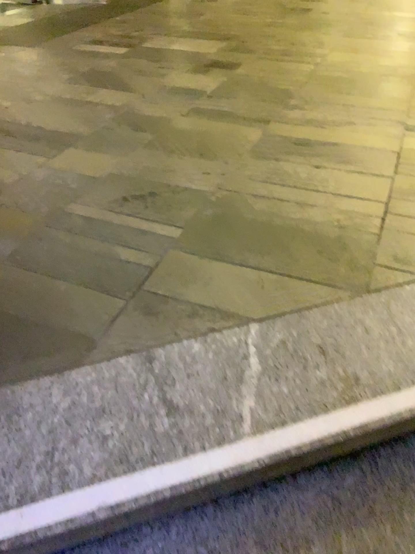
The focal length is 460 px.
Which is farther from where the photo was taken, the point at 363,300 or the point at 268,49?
the point at 268,49

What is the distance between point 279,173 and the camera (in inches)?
72.8

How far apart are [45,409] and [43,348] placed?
182 millimetres

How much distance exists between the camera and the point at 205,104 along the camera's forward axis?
2516mm

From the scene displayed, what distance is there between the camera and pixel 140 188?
1.76 meters

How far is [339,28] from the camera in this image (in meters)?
3.99

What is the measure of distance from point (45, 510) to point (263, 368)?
21.1 inches

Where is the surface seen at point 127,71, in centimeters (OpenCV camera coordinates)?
(-52, -130, 302)

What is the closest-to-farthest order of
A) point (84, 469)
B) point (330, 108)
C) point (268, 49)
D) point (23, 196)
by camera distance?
point (84, 469) < point (23, 196) < point (330, 108) < point (268, 49)

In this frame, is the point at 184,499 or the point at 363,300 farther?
the point at 363,300

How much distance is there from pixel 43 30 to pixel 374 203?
12.1 feet

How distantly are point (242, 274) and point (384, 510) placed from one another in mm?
677

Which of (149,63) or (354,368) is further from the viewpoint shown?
(149,63)

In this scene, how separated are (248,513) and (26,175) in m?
1.52

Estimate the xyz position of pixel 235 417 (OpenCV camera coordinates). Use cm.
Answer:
(6, 31, 98)

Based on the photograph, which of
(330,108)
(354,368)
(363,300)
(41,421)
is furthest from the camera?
(330,108)

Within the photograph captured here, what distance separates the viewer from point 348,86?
2.74 m

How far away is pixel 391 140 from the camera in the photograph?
6.93 feet

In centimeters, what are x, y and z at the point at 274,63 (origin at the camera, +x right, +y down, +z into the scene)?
(46, -142, 315)

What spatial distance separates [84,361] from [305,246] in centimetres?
75

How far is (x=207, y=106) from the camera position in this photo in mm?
2488

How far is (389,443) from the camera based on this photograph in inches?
43.0

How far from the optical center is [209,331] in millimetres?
1183
